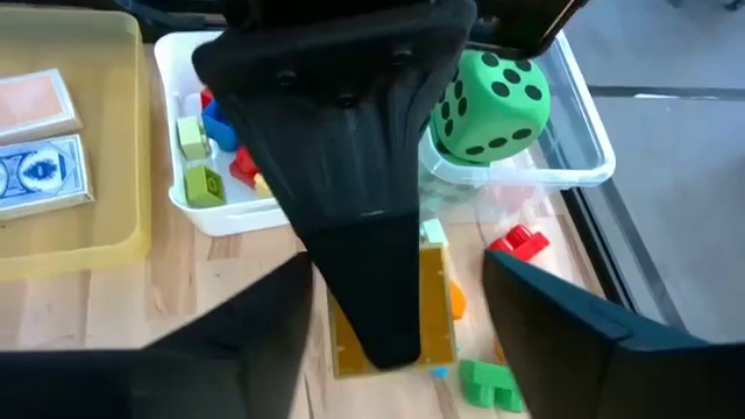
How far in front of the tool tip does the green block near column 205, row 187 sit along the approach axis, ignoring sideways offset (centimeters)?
Close to 23.9 centimeters.
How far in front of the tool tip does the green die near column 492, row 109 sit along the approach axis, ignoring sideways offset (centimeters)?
Close to 22.9 centimeters.
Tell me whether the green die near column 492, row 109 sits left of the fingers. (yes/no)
no
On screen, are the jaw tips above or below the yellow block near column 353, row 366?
In the picture, the jaw tips are above the yellow block near column 353, row 366.
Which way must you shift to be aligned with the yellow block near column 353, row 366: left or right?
Left, judging by the image.
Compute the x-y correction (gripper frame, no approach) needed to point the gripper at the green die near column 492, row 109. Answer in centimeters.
Move 9.1 centimeters right and 2.0 centimeters up.
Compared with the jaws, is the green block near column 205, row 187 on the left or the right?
Confirmed: left.
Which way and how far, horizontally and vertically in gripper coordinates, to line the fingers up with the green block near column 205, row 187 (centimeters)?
Move 16.5 centimeters left and 5.2 centimeters down.
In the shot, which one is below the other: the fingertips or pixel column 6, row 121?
In the shot, the fingertips are below pixel column 6, row 121.
